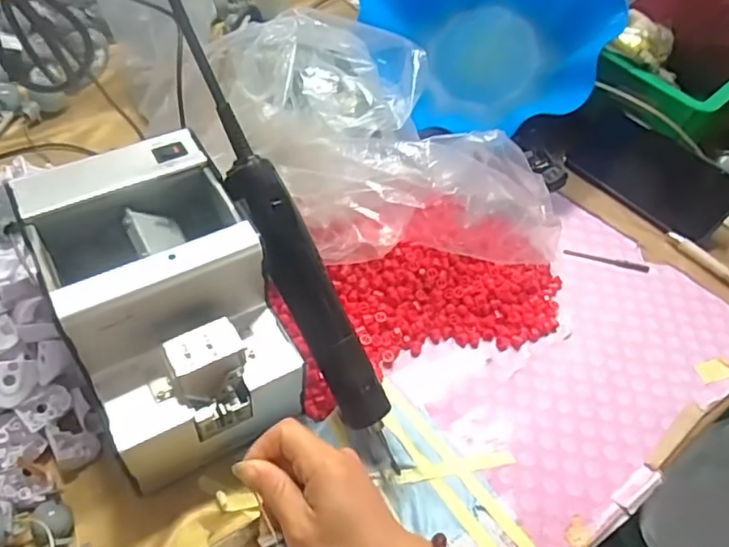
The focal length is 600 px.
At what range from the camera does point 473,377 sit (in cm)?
49.8

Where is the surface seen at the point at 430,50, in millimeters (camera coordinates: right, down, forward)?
(76, -258, 698)

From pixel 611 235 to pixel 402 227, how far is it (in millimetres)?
238

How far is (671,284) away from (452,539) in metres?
0.339

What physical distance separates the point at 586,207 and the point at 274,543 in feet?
1.572

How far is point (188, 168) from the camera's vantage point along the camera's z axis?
415mm

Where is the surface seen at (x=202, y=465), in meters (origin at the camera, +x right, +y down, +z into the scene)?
(-0.113, 0.134, 0.422)

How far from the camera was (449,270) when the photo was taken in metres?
0.537

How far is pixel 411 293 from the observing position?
0.523 m

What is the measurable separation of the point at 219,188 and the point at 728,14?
685mm

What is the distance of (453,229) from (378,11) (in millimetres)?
261

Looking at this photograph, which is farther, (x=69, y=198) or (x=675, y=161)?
(x=675, y=161)

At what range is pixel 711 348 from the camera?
543mm

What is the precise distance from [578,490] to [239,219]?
1.020 feet

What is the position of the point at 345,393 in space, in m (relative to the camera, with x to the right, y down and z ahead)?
(-0.013, 0.084, 0.423)

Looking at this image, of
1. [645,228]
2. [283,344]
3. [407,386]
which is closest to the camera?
[283,344]

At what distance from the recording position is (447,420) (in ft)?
1.541

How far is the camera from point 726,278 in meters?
0.599

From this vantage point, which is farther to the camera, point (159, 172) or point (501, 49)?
point (501, 49)

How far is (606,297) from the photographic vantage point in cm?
56.7

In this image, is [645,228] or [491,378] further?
[645,228]

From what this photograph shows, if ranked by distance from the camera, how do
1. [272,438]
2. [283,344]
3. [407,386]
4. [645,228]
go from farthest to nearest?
[645,228] > [407,386] > [283,344] > [272,438]

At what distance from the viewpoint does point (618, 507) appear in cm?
44.0
